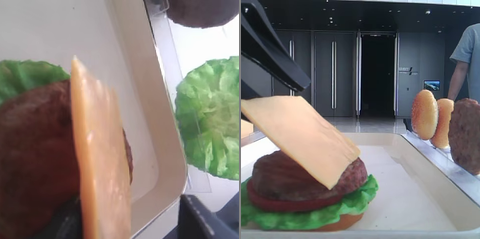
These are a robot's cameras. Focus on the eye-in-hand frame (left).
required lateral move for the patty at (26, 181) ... Left
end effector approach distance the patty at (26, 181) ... 2.1 cm
